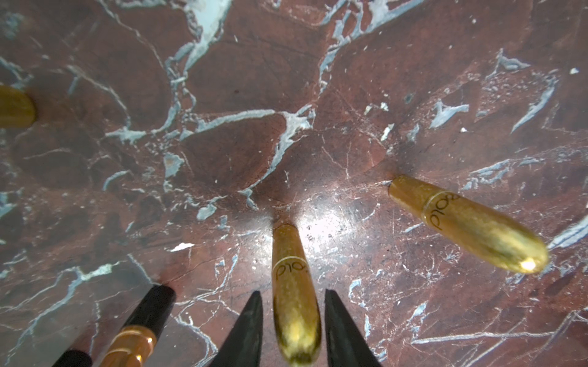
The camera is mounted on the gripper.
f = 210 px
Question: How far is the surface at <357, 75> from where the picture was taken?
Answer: About 11.4 cm.

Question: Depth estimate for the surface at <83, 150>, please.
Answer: About 10.9 cm.

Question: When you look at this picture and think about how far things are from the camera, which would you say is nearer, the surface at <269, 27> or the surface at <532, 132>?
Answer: The surface at <269, 27>.

